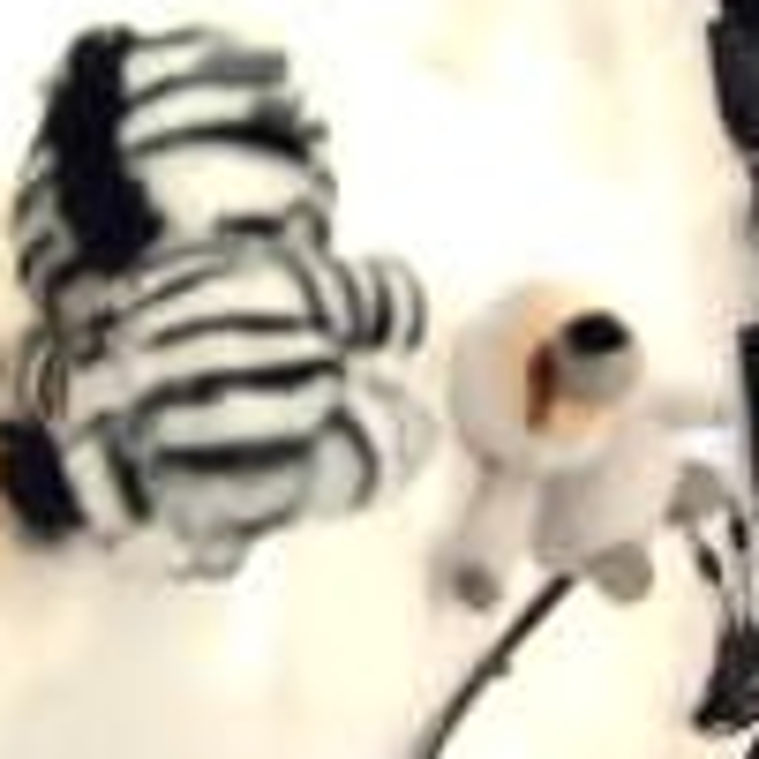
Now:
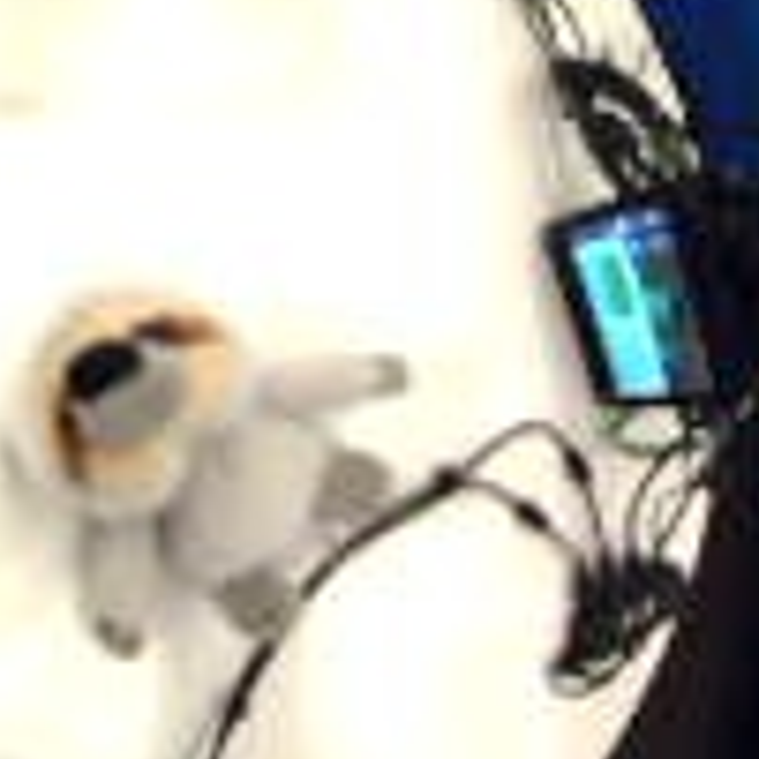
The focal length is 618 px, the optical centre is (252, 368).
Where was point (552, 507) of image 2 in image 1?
[724, 563]
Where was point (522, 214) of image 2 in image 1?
[730, 315]
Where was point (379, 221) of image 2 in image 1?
[656, 282]
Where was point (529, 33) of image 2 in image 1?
[740, 179]
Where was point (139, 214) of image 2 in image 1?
[522, 205]
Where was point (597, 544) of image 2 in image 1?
[745, 607]
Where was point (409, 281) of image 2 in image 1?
[668, 337]
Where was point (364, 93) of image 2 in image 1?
[651, 182]
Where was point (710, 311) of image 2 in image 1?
out of view
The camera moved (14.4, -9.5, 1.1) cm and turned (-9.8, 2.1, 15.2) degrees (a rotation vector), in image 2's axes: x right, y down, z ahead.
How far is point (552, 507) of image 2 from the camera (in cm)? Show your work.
In image 1: (724, 563)
Lens distortion: too large to triangulate
Estimated depth ≈ 34.1 cm
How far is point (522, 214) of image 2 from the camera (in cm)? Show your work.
In image 1: (730, 315)
Lens distortion: too large to triangulate
Estimated depth ≈ 34.4 cm
